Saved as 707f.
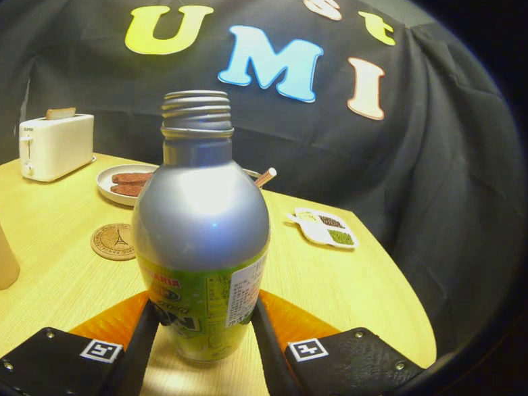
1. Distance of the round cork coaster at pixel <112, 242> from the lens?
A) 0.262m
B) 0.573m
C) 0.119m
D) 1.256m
A
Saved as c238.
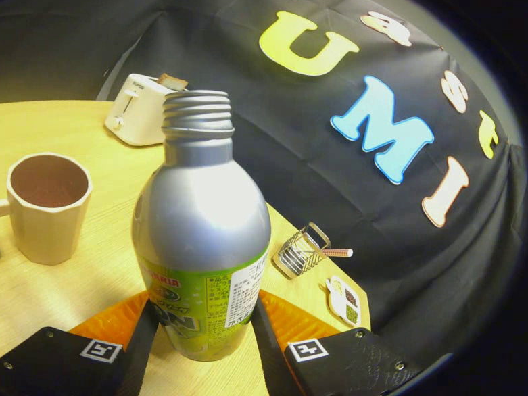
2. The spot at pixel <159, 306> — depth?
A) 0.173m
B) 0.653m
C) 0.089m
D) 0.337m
C
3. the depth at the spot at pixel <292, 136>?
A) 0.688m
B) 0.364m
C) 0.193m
A
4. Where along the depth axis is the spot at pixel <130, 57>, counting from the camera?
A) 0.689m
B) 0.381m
A
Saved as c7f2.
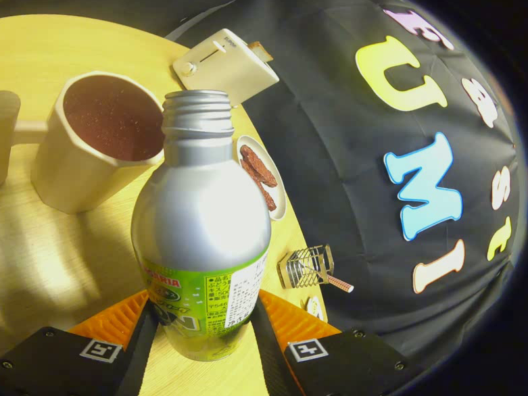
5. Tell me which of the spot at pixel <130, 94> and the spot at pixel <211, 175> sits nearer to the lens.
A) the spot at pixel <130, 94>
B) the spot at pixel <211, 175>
B
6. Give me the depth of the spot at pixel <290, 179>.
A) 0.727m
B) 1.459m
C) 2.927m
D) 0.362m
A
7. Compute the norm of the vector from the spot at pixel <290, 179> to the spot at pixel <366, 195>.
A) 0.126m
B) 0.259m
B
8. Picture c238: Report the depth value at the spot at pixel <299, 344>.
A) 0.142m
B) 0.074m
B
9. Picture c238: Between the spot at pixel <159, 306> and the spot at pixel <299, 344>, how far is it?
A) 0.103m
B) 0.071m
B
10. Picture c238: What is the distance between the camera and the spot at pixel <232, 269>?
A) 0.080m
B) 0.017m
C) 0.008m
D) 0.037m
A
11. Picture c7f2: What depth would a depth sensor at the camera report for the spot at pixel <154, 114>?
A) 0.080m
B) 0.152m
B
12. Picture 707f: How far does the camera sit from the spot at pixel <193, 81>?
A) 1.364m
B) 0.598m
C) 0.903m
B
